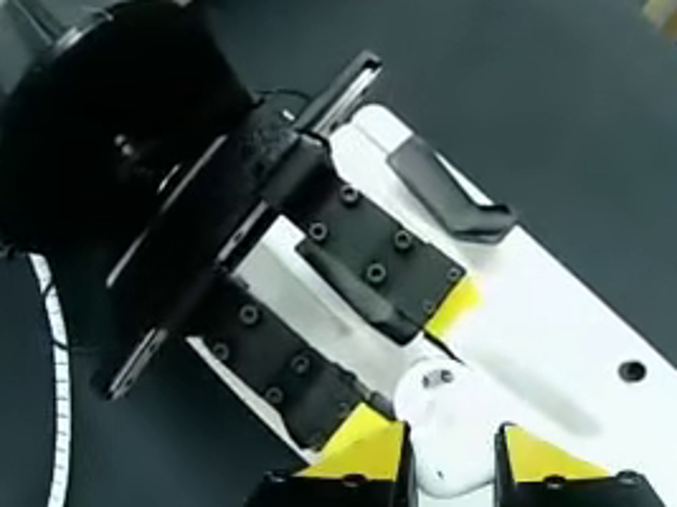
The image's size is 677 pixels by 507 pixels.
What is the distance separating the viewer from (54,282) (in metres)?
0.281

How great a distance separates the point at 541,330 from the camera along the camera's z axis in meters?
0.252

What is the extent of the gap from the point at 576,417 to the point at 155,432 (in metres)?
0.216

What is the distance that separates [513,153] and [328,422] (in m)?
0.201

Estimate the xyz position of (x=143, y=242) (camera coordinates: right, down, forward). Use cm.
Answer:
(-5.8, -0.3, 15.0)

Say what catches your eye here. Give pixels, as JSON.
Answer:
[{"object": "case", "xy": [439, 422]}]

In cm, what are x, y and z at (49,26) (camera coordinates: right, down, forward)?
(-5.9, -4.2, 8.7)

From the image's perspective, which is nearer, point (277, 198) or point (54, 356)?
point (277, 198)

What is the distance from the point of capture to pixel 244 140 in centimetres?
15.0

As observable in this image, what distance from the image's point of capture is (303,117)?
6.24 inches

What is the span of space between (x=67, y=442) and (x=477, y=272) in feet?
0.798

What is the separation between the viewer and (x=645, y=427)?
0.236 metres

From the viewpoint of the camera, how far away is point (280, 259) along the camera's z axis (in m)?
0.268

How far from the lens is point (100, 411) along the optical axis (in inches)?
10.40

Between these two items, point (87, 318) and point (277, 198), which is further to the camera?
point (87, 318)

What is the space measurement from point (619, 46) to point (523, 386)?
23.0 centimetres

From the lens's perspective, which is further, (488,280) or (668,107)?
(668,107)

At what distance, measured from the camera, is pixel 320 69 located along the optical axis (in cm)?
30.3
